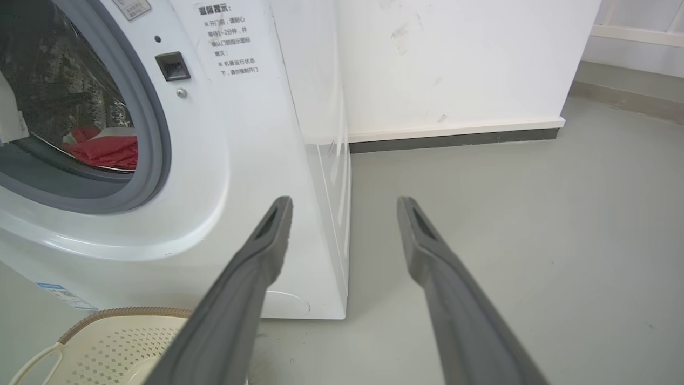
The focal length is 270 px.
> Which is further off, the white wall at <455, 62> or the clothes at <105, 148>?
white wall
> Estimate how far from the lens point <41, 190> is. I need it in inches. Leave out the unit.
13.3
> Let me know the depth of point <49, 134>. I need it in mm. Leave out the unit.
396
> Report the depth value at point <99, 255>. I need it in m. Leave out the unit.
0.400
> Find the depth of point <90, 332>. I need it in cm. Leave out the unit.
42.3
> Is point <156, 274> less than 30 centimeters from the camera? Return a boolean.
False
